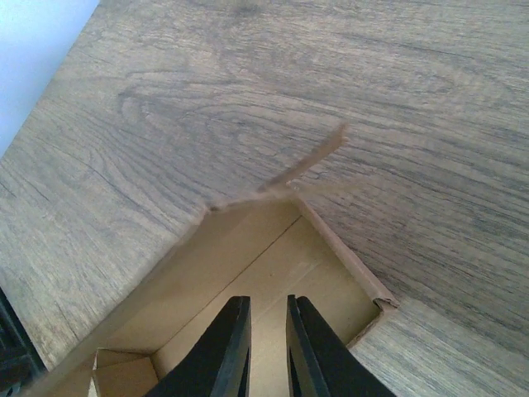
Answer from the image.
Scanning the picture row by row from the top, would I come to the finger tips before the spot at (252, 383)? yes
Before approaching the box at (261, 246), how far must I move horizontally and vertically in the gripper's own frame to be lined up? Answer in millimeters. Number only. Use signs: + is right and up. [-4, -65]
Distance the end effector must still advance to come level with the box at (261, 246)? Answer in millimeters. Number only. 135
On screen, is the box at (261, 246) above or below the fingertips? above
